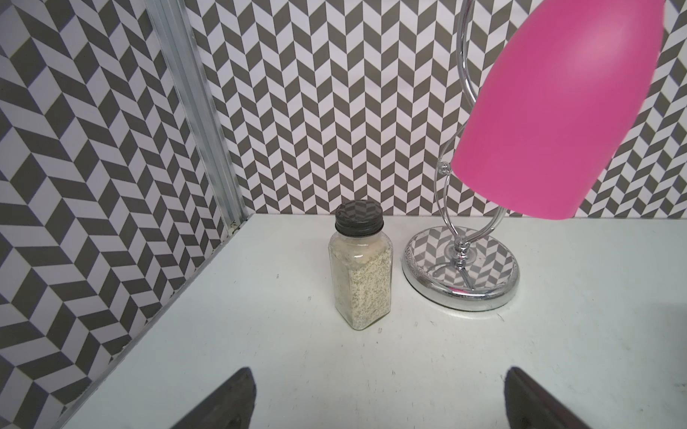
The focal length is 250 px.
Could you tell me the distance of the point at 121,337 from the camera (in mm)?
326

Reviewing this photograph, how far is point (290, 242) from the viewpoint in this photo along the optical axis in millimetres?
409

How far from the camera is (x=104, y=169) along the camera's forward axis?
0.315 meters

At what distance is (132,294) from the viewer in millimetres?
340

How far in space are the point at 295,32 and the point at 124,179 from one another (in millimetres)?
290

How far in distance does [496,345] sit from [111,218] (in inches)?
17.47

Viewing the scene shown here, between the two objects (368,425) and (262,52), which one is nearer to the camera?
(368,425)

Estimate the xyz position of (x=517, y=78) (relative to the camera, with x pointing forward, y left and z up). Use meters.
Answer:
(0.131, -0.094, 0.068)

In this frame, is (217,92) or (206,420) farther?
(217,92)

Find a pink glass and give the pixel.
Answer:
(552,107)

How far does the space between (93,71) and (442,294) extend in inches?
17.54

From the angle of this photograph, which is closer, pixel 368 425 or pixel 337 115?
pixel 368 425

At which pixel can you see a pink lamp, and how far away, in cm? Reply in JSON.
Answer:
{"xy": [461, 278], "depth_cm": 27.9}

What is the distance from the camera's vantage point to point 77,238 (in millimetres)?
287

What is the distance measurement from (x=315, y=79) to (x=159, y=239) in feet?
1.042

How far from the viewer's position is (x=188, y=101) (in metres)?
0.416

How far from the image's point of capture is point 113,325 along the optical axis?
12.47 inches

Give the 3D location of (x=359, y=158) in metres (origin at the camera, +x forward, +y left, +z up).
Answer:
(0.447, -0.032, 0.092)

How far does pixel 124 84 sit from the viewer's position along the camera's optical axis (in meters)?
0.339
